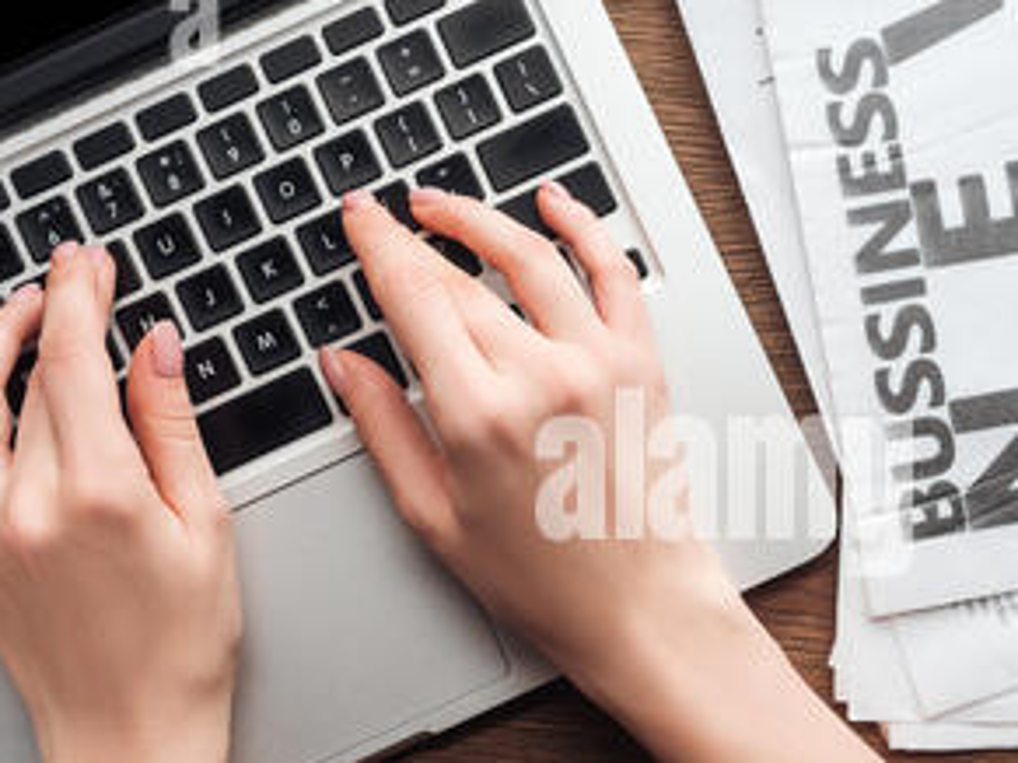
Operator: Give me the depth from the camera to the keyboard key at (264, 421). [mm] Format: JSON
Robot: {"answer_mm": 499}
